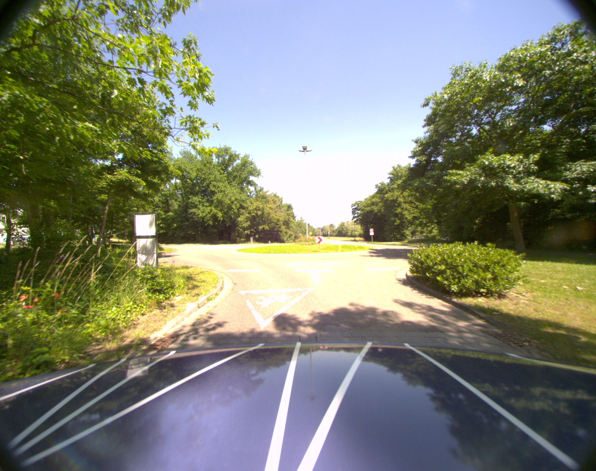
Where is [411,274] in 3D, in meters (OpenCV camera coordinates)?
(3.40, 1.12, 6.34)

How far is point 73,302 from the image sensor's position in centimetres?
432

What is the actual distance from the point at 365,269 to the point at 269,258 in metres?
6.54

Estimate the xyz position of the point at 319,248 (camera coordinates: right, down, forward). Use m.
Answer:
(1.79, 0.96, 18.16)

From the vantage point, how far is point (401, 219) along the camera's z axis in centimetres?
3635

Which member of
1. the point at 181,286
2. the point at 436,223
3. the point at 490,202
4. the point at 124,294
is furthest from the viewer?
the point at 436,223

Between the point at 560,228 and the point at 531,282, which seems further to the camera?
the point at 560,228

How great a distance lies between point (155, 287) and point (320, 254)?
1117 centimetres

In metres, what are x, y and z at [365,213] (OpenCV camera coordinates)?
(15.20, -5.53, 47.96)

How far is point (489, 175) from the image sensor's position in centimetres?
923

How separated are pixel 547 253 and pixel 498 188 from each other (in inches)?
394

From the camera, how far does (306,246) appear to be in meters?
19.9

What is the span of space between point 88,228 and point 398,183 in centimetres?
2890

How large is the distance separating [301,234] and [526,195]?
36760mm

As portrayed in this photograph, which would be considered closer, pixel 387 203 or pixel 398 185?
pixel 398 185

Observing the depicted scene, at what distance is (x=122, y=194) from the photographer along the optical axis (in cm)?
1273

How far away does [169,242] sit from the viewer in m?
40.5

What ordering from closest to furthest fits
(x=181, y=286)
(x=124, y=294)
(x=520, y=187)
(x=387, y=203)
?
(x=124, y=294) → (x=181, y=286) → (x=520, y=187) → (x=387, y=203)

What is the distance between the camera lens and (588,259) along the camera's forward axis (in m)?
10.4

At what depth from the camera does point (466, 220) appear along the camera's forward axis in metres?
18.6

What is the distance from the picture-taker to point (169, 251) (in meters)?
22.0

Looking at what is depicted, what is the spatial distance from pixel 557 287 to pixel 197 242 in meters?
43.4

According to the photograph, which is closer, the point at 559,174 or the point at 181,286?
the point at 181,286
